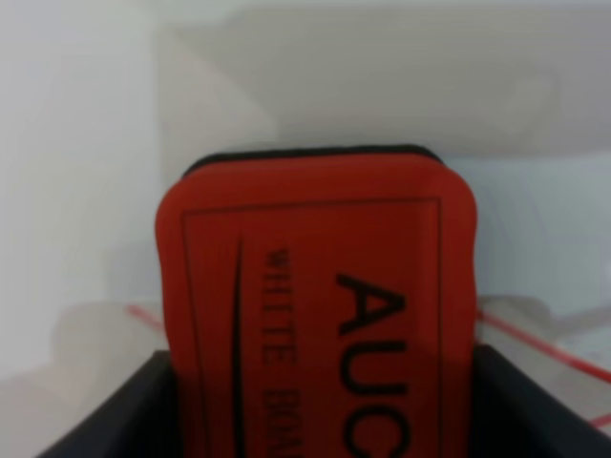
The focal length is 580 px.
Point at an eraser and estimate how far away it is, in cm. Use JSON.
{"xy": [315, 316], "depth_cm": 9.2}
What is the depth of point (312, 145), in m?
0.121
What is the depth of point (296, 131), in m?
0.120
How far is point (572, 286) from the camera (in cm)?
13.1
